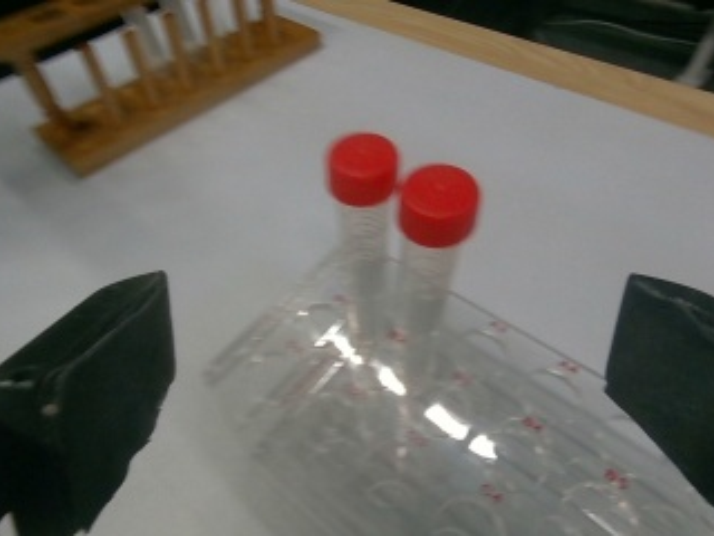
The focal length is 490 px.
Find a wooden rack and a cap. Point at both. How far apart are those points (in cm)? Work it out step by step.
Wooden rack: pixel (181, 83), depth ≈ 36.8 cm
Cap: pixel (440, 188), depth ≈ 12.1 cm
Offset across the image ≈ 18.9 cm
Depth offset = 36.8 - 12.1 = 24.7 cm
Total distance = sqrt(offset across the image^2 + depth offset^2) = sqrt(18.9^2 + 24.7^2) = 31.1 cm
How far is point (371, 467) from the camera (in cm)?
13.8
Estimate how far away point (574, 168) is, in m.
0.313
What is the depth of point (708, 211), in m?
0.281
